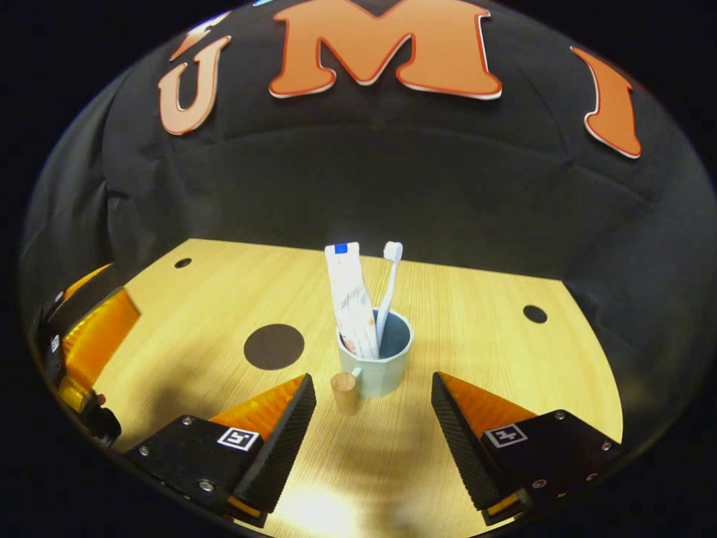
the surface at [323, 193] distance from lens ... 44.7cm
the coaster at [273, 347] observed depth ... 34.5cm
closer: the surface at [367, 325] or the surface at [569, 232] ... the surface at [367, 325]
